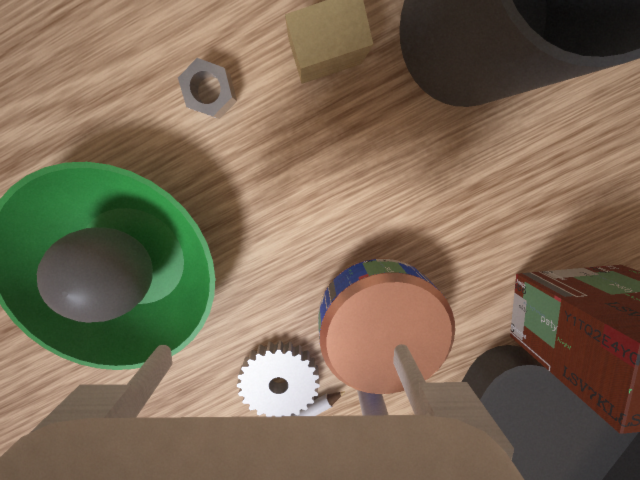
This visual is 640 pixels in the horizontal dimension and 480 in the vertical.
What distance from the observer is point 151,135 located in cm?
18.6

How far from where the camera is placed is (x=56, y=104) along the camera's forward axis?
18.0cm

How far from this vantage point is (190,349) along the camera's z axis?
0.225 metres

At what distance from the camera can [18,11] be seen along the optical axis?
0.167m

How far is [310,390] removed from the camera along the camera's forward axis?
22.5cm

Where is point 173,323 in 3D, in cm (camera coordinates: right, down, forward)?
(-9.4, 5.4, 20.0)

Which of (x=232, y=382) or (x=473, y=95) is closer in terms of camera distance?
(x=473, y=95)

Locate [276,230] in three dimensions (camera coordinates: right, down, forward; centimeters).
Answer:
(-2.9, -0.6, 20.5)

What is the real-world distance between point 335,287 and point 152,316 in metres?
0.123

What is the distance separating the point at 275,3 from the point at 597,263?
0.270 metres

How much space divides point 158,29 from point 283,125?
84mm

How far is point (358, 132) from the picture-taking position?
0.626 feet

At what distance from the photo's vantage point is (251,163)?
19.3 centimetres

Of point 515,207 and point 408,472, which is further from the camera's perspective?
point 515,207

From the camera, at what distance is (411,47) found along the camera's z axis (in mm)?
166

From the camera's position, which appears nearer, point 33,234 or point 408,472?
point 408,472

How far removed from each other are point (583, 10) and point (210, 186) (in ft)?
0.710
